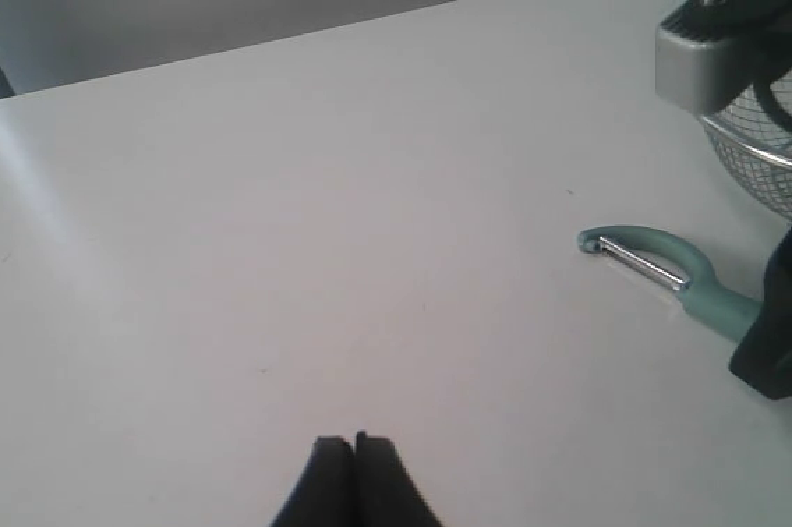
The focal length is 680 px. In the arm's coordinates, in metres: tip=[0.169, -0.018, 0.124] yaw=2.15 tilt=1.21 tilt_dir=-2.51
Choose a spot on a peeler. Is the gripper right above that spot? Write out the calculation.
Peeler: pixel (660, 266)
Going straight down, the gripper lands: below the picture
Error right in the picture ≈ 0.138 m
Error up in the picture ≈ 0.199 m
Picture right, in the arm's axes = (cos(yaw), sin(yaw)) = (cos(2.15), sin(2.15)) = (-0.547, 0.837)
Picture up, in the arm's axes = (-sin(yaw), cos(yaw)) = (-0.837, -0.547)
Move = error right × picture right + error up × picture up = 0.138 × (-0.547, 0.837) + 0.199 × (-0.837, -0.547) = (-0.242, 0.007) m
Target = tip + move = (0.169, -0.018) + (-0.242, 0.007) = (-0.073, -0.011) m
Length of the move = √((-0.242)² + 0.007²) = 0.242 m
Lined up (within 0.02 m)? 0.242 ≥ 0.02, so no
